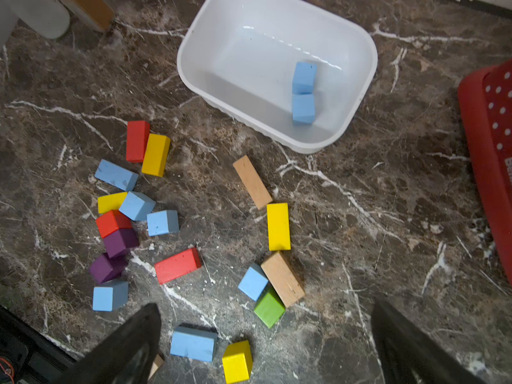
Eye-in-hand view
If this photo were turned upside down, which would then appear higher in it: the yellow cube located at (x=237, y=360) or the blue cube located at (x=254, y=282)?
the yellow cube
Which way must the camera pan, right or left, for the small blue block located at (x=111, y=173) to leave the frame without ever passing the middle?
right
To widen the gap between the small blue block located at (x=111, y=173) and the yellow cube located at (x=237, y=360), which way in the picture should the small blue block located at (x=111, y=173) be slid, left or right?
left
If the items were listed from top to bottom as they appear in the image, would the small blue block located at (x=111, y=173) come after the blue cube located at (x=254, y=282)?
no
